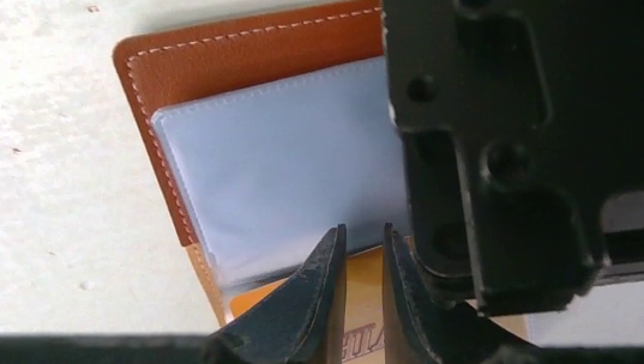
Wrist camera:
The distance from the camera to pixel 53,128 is 5.4 inches.
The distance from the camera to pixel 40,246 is 6.0 inches.
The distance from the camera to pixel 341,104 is 5.4 inches.
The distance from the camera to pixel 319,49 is 5.2 inches.
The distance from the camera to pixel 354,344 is 6.4 inches.
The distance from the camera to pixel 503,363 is 1.3 inches.
